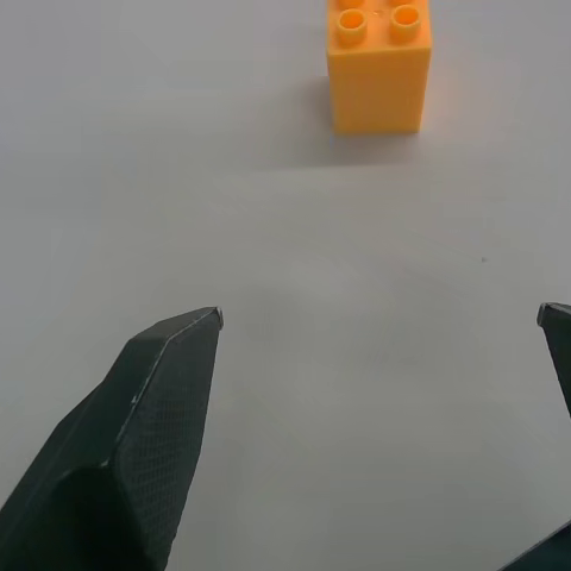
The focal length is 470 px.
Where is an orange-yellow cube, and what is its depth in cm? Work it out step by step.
Pixel: (380, 66)
Edges: (327, 67), (430, 67)
Size in pixels = 430 − 327 = 103 px
Actual size ≈ 3.1 cm
Distance from the camera = focal length × actual size / size in pixels = 470 × 3.1 / 103 = 14.1 cm
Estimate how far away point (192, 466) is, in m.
0.078
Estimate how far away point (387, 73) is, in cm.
14.3
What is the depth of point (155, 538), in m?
0.063
